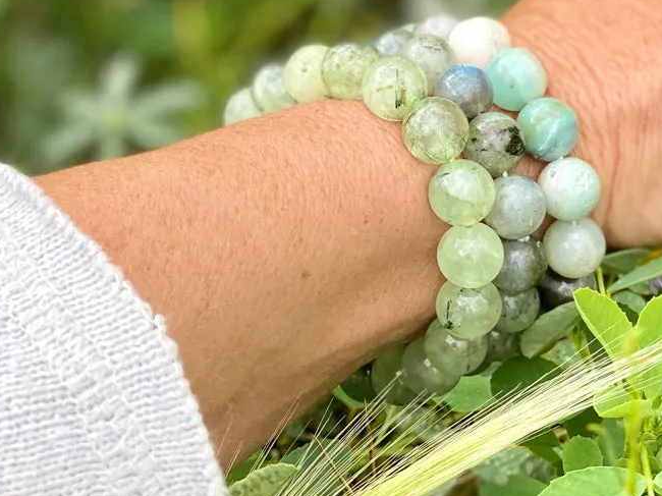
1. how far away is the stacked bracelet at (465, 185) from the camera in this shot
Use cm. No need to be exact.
33 centimetres.
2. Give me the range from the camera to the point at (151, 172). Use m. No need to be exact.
0.33 metres.
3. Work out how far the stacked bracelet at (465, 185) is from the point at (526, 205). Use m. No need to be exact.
0.01 metres.
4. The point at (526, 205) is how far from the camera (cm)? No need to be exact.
34 centimetres.
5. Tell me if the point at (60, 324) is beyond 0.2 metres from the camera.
Yes.
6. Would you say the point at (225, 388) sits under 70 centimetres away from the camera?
Yes.
